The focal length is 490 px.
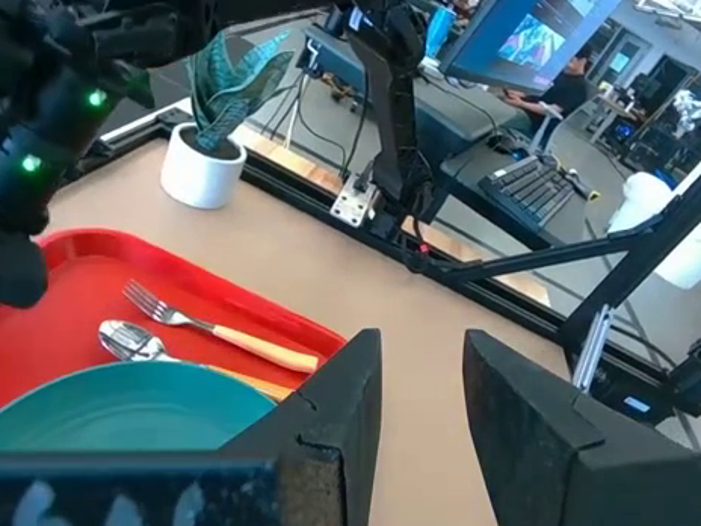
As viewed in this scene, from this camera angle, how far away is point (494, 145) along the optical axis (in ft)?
4.838

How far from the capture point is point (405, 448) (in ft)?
1.771

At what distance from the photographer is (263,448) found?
59 millimetres

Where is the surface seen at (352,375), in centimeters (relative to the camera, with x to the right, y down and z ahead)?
(0.0, 1.8, 8.0)

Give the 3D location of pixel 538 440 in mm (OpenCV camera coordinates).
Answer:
(26, 24, 65)

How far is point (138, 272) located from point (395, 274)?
0.409 meters

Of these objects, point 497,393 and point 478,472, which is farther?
point 478,472

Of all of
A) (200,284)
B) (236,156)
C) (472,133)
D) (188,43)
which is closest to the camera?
(188,43)

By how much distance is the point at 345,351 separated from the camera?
0.306 feet

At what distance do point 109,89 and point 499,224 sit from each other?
94.3 cm

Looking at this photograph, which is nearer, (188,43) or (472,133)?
(188,43)

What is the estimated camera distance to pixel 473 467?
0.560 m

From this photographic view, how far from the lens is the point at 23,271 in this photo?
1.056 feet

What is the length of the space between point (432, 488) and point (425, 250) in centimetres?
45.1

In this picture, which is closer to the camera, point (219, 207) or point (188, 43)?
point (188, 43)

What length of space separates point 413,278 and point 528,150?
0.958m

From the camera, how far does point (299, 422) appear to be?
0.214 feet

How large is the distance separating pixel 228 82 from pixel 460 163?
0.716 meters

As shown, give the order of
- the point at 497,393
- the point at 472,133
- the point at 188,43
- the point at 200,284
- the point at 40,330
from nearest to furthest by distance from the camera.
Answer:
1. the point at 497,393
2. the point at 188,43
3. the point at 40,330
4. the point at 200,284
5. the point at 472,133

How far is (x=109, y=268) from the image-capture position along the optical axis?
1.831 feet

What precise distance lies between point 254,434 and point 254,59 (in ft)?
2.205

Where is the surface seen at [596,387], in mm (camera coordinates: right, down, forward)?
(464, 236, 893)

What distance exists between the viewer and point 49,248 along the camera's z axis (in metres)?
0.511
